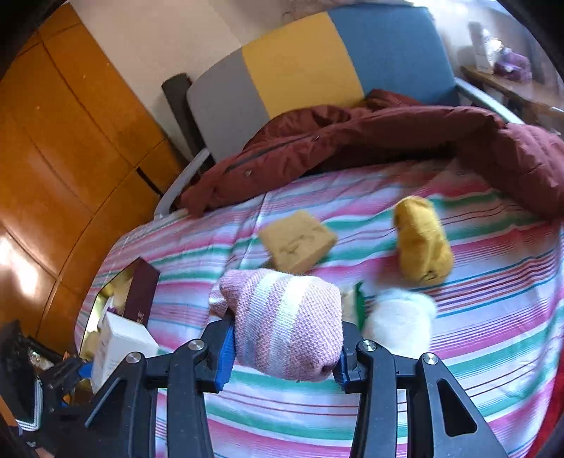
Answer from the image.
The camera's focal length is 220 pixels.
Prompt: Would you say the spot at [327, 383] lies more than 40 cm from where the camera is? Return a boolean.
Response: false

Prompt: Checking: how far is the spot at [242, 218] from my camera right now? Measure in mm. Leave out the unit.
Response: 362

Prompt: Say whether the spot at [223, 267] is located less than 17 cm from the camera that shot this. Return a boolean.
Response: false

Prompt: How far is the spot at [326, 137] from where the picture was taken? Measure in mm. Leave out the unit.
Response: 296

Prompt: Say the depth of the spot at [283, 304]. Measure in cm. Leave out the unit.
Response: 8.7

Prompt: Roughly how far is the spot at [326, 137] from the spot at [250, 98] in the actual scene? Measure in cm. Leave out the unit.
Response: 63.6

